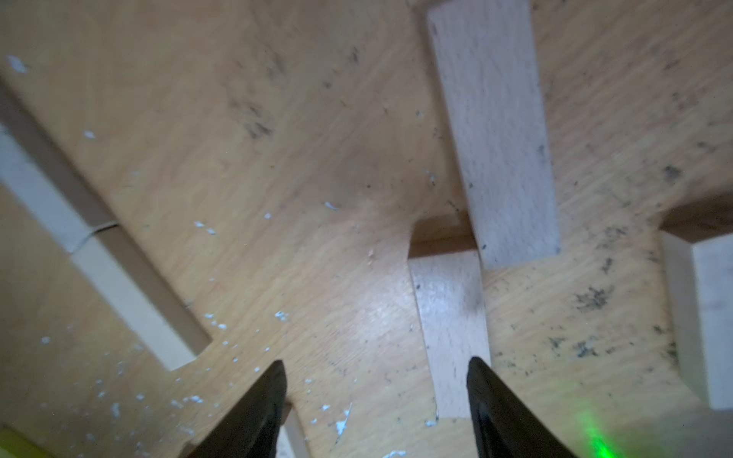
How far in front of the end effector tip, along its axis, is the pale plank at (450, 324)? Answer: ~2.3 centimeters
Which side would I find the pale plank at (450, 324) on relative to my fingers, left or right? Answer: right
